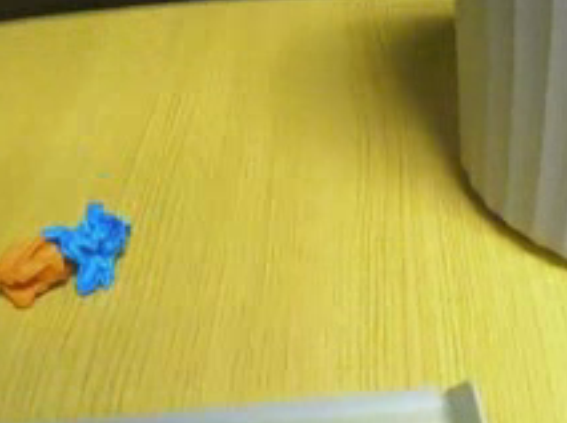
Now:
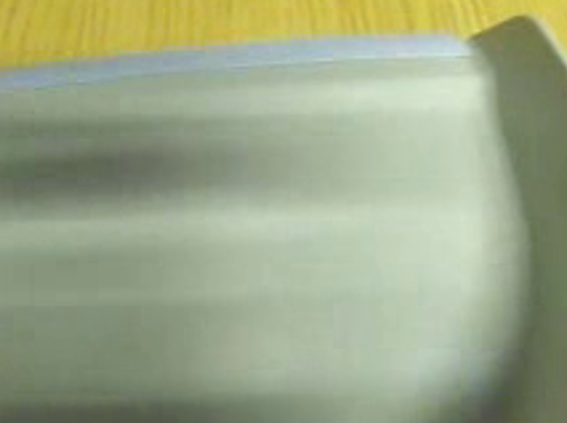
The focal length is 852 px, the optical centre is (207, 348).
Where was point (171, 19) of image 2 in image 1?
[247, 374]
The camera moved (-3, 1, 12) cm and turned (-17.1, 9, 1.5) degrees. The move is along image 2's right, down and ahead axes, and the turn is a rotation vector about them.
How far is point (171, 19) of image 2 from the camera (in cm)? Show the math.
Match in image 1: (247, 374)
Lens distortion: too large to triangulate
Depth ≈ 21.7 cm
